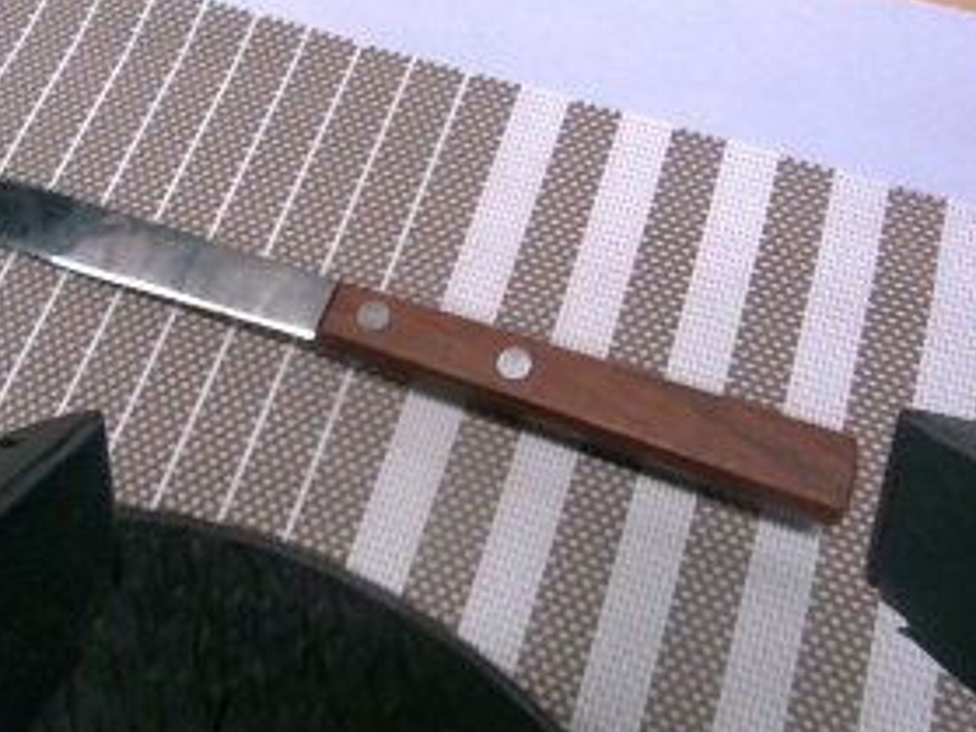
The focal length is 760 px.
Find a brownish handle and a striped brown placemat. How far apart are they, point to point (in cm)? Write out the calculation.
Brownish handle: pixel (715, 439), depth ≈ 13.0 cm
Striped brown placemat: pixel (844, 299), depth ≈ 14.7 cm
Offset across the image ≈ 4.1 cm
Depth offset = 14.7 - 13.0 = 1.7 cm
Straight-line distance = √(offset across the image² + depth offset²) = √(4.1² + 1.7²) = 4.4 cm
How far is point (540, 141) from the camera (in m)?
0.160
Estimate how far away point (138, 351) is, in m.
0.148
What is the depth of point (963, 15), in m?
0.168
